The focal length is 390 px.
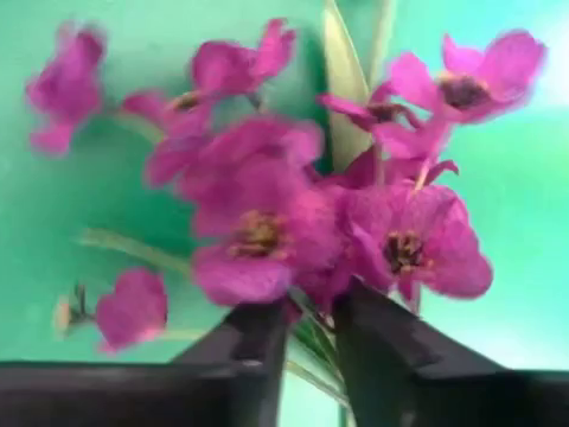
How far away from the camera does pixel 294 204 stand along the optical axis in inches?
3.33

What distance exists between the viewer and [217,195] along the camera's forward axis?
0.089m

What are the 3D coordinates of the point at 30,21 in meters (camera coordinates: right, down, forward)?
(-0.076, -0.058, 0.110)

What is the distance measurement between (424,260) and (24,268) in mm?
122

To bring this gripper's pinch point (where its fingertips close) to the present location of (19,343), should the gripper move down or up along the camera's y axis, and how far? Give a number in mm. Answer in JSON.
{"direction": "down", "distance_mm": 24}

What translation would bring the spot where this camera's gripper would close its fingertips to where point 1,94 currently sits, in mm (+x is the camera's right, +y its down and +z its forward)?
(-89, -56, 1)

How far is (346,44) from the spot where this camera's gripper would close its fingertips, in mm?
78

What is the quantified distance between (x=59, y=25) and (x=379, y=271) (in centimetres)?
11.7

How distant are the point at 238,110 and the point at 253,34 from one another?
30 millimetres

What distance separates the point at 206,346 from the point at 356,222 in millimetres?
42

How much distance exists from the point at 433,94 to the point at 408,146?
1.5cm

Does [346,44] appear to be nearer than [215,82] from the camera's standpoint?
No

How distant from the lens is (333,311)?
0.284 ft

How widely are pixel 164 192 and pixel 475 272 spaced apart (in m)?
0.091

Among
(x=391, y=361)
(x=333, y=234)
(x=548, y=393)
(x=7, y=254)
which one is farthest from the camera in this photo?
(x=7, y=254)

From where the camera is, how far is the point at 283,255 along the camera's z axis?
8.4 centimetres

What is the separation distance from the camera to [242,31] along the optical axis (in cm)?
12.7

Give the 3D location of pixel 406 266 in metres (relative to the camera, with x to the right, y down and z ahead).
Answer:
(0.027, 0.012, 0.088)

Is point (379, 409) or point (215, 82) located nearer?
point (379, 409)

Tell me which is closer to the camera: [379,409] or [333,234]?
[379,409]

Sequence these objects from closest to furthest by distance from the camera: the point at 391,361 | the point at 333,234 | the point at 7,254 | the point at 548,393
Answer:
1. the point at 548,393
2. the point at 391,361
3. the point at 333,234
4. the point at 7,254

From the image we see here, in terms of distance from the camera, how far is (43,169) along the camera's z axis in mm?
117

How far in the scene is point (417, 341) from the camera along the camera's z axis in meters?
0.065

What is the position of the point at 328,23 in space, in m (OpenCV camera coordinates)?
(0.014, -0.063, 0.127)

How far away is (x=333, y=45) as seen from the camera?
0.126 m

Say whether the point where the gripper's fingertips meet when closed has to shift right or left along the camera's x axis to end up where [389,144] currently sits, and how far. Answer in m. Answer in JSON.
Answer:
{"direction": "right", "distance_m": 0.022}

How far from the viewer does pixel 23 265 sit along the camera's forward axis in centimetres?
12.1
